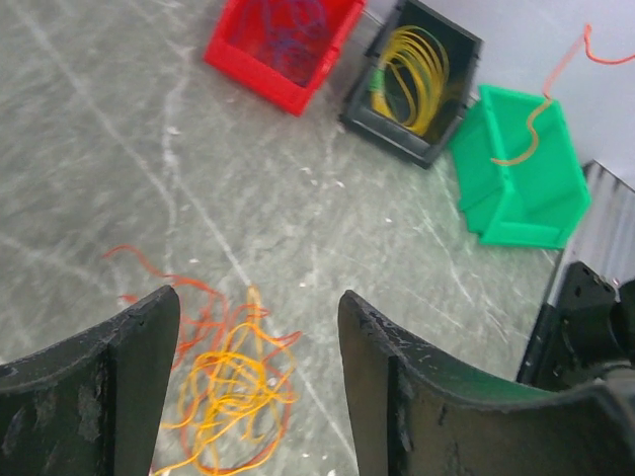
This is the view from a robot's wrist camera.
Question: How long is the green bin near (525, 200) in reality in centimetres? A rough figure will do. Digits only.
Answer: 19

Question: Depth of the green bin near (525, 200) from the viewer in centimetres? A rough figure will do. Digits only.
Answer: 56

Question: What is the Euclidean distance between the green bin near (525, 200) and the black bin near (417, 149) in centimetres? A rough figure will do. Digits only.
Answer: 18

